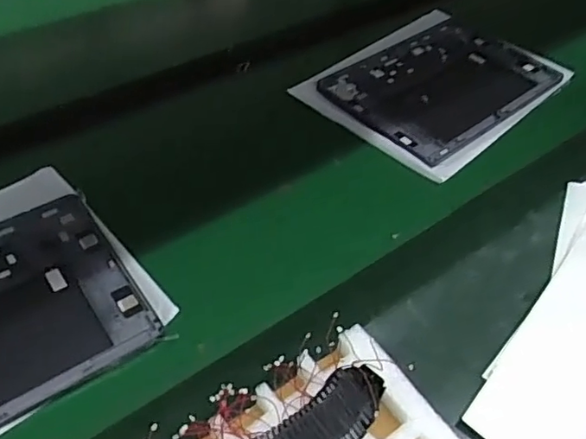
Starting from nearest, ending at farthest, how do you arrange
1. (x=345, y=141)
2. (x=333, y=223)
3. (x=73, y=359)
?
(x=73, y=359) < (x=333, y=223) < (x=345, y=141)

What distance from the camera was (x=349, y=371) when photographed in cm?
35.3

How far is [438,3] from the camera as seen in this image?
777 mm

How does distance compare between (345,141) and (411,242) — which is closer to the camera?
(411,242)

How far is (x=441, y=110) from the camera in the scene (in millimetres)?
616

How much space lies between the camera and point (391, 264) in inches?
18.23

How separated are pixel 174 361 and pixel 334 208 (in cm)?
20.2

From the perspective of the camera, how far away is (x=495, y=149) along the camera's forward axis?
1.870ft

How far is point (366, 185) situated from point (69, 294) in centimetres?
27.7

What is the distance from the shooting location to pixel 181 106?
0.584 m

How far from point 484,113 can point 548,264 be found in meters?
0.205

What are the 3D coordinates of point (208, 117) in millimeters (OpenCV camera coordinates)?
(-86, -104, 580)

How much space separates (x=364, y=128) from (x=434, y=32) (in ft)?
0.680

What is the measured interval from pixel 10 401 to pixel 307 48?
0.508 metres

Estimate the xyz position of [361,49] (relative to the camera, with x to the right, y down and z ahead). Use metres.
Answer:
(0.082, -0.203, 0.685)

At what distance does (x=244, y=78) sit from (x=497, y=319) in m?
0.362

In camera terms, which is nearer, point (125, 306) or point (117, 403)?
point (117, 403)

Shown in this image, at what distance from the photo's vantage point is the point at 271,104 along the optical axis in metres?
0.596

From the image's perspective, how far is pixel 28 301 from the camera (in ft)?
1.421

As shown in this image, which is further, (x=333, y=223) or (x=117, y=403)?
(x=333, y=223)

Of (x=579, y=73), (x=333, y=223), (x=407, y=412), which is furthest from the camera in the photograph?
(x=579, y=73)

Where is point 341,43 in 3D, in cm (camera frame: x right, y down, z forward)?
(6.2, -22.3, 72.6)

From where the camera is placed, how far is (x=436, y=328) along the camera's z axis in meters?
0.432
